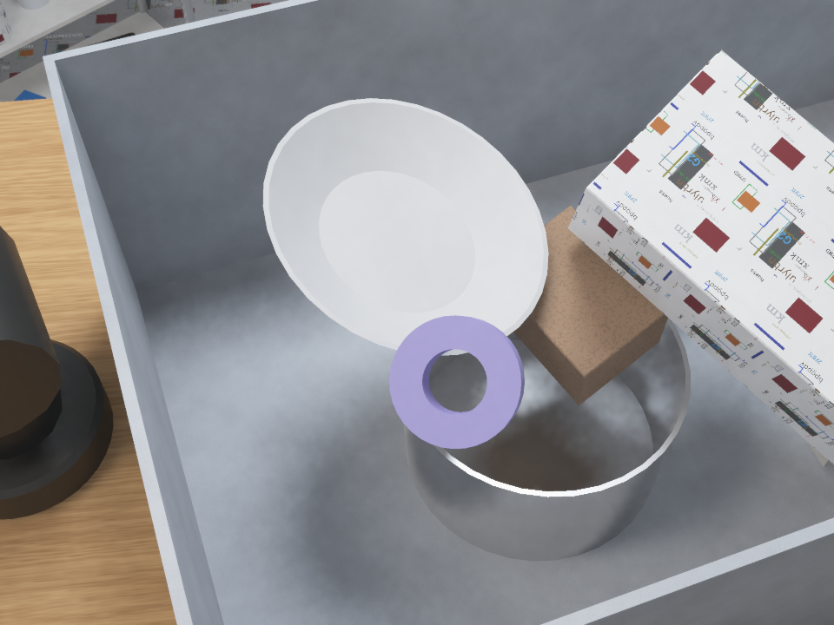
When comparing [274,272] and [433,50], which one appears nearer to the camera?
[433,50]

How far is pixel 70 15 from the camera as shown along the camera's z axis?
178.1 centimetres

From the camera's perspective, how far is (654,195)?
21.36 inches

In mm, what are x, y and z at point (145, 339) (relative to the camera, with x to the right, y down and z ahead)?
(-178, 18, 702)

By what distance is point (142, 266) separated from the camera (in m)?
0.761

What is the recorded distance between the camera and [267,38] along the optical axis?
642mm

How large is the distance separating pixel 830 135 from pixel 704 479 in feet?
1.125

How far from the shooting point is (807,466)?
69.7cm

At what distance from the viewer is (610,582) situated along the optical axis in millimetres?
651

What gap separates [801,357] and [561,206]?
32.9 centimetres

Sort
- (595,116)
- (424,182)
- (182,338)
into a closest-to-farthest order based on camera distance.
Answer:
1. (424,182)
2. (182,338)
3. (595,116)

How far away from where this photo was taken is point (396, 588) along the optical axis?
0.649 metres

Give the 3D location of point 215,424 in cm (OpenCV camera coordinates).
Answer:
(-13.5, 7.4, 71.5)

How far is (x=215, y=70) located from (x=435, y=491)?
0.940 feet

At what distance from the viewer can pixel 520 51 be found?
0.725 m

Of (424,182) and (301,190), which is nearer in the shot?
(301,190)

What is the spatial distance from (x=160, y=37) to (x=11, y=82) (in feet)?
5.013
